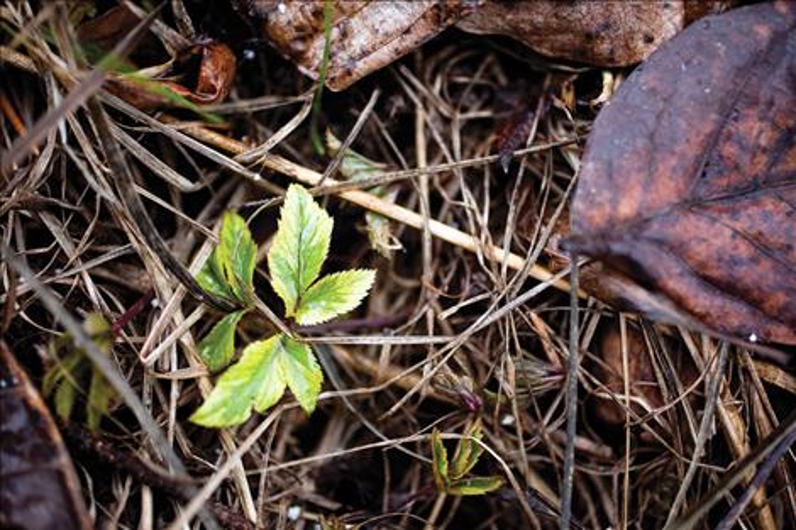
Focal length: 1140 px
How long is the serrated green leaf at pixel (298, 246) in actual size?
Best guess, 27 millimetres.

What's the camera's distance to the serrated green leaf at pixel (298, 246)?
245 millimetres or so.

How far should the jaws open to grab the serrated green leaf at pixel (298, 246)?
Somewhere near 12 millimetres.

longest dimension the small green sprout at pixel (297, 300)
It's about 51 millimetres long.

